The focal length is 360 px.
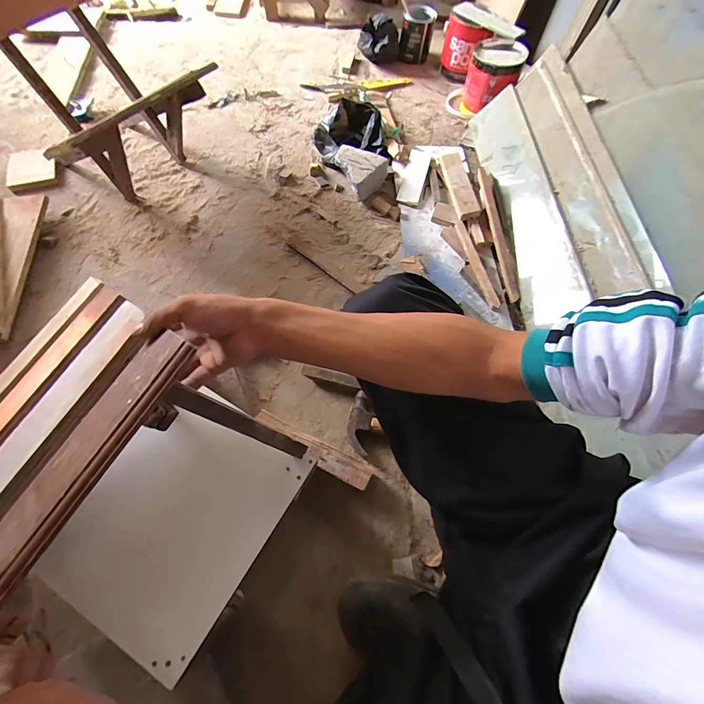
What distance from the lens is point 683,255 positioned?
25.29 inches

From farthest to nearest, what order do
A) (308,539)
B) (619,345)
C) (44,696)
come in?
(308,539), (44,696), (619,345)

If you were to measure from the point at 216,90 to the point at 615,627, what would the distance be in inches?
56.30

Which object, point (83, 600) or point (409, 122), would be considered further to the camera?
point (409, 122)

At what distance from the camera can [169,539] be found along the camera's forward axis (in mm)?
441

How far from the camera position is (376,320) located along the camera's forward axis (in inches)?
14.45

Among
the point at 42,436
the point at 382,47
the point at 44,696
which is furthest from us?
the point at 382,47

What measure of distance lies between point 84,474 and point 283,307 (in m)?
0.220

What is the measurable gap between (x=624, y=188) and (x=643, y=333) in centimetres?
68.9

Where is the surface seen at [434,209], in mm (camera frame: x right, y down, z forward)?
(218, -377, 960)

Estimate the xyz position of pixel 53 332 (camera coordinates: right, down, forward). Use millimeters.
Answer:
(-503, -32, 611)

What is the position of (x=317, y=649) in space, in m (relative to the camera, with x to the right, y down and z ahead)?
(-0.052, 0.454, 0.552)

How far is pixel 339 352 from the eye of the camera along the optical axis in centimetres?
36.9

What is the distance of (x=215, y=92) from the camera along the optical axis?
1.092 meters

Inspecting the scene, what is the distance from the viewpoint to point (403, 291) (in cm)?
43.2

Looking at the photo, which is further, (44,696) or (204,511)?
(204,511)

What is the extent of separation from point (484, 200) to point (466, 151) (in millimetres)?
285

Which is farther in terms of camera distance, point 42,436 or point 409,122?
point 409,122

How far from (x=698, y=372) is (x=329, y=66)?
134.6cm

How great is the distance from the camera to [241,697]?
50.6 centimetres

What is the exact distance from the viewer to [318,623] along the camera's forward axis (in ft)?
1.869

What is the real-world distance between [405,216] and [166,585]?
0.891m

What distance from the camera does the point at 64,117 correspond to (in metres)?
0.791
